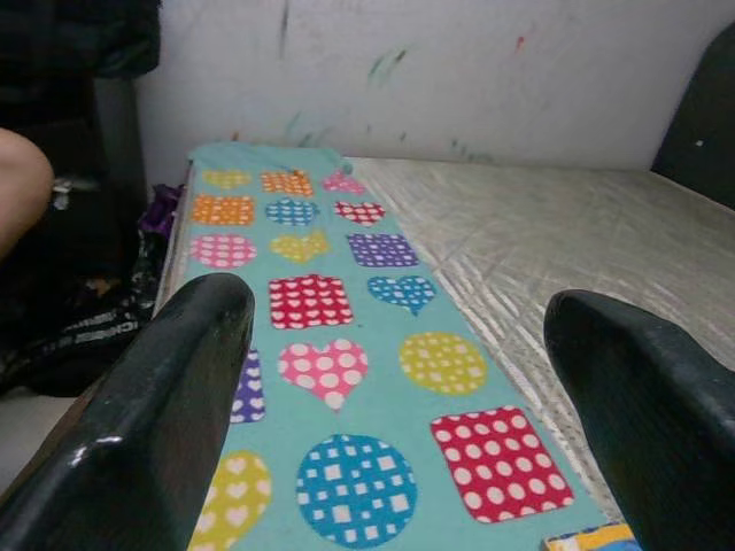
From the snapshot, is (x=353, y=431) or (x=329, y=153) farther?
(x=329, y=153)

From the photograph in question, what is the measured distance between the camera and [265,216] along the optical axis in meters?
0.96

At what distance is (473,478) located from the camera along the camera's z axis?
50.4 centimetres

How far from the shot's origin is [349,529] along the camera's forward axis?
43.8 centimetres

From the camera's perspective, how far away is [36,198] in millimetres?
693

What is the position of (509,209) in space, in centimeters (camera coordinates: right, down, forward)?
(36.0, -17.0, 122.0)

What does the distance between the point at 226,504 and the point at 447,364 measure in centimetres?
34.0

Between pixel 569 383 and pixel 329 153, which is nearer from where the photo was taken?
pixel 569 383

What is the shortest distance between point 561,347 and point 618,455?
0.02m

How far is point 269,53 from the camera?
1.24 m

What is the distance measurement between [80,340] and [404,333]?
693 millimetres

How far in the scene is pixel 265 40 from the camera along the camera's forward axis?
4.002ft

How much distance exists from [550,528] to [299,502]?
25.4 cm

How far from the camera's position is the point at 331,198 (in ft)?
3.58

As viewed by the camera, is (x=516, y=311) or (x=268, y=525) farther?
(x=516, y=311)

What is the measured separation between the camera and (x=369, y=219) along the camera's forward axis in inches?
40.59

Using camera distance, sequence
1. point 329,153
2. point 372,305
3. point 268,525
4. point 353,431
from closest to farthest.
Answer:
point 268,525
point 353,431
point 372,305
point 329,153

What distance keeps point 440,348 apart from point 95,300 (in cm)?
84.3

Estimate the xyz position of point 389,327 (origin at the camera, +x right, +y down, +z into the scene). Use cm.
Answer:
(2.7, 8.1, 71.1)

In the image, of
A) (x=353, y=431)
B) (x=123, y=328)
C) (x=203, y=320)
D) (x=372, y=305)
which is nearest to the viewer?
(x=203, y=320)

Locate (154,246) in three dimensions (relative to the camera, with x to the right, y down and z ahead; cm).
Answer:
(-48.2, -6.3, 103.0)

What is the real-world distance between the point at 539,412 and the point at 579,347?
57.2cm

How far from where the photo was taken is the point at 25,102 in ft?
2.77
